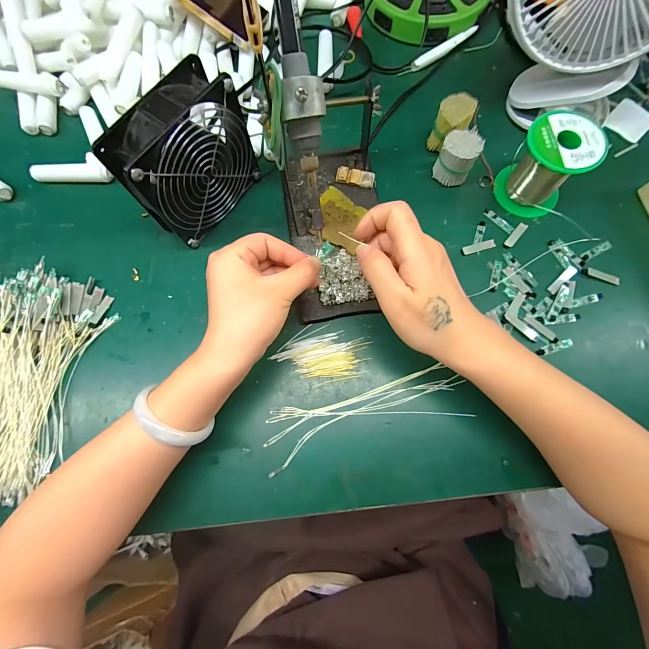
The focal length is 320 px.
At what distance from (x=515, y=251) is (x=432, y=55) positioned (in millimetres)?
279

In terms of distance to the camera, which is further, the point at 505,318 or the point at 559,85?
the point at 559,85

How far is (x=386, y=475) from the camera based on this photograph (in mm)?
281

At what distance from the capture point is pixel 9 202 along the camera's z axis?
37.2cm

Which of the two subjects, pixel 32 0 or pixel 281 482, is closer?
pixel 281 482

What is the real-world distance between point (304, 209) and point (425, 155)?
0.160 meters

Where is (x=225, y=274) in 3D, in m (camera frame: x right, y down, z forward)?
(-0.074, -0.038, 0.236)

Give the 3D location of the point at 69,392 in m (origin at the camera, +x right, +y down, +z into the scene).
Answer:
(-0.247, 0.065, 0.307)

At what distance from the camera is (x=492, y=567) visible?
1039mm

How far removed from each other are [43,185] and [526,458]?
58.8 centimetres

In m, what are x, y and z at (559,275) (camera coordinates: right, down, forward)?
(0.240, -0.050, 0.325)

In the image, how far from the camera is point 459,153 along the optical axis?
315 mm

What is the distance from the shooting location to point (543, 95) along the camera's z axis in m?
0.355

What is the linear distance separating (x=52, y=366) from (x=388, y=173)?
404 mm

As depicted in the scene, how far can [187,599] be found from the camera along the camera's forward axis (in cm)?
39.0

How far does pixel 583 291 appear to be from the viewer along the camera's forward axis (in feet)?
1.043

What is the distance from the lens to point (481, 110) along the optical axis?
1.283 ft

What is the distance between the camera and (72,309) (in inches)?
12.40

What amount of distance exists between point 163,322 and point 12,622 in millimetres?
227

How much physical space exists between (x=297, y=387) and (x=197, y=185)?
211mm

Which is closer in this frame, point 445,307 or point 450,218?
point 445,307

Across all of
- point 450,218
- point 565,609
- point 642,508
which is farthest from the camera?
point 565,609

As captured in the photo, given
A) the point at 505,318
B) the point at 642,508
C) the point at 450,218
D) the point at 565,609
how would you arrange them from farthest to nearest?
1. the point at 565,609
2. the point at 450,218
3. the point at 505,318
4. the point at 642,508
